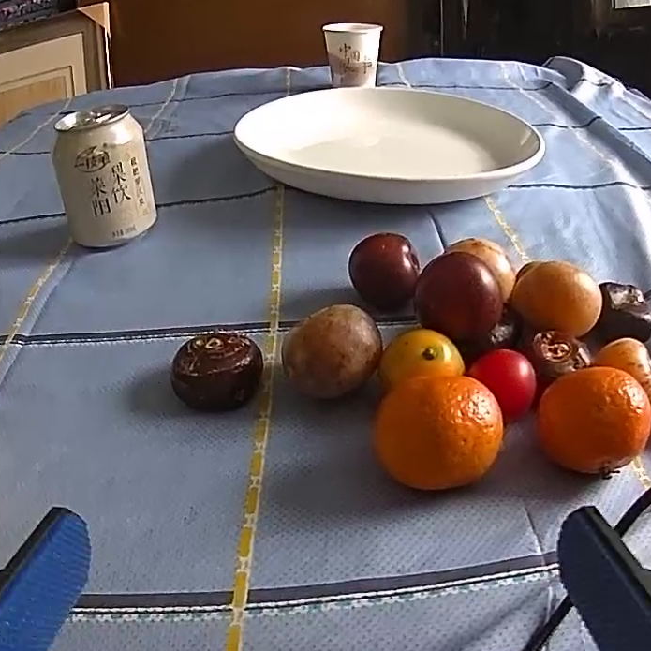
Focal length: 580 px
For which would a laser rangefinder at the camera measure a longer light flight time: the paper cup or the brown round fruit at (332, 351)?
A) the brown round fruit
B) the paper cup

B)

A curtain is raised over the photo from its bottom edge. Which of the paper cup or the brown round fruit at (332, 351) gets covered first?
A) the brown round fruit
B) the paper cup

A)

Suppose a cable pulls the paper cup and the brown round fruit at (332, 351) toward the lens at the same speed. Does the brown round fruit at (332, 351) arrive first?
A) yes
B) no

A)

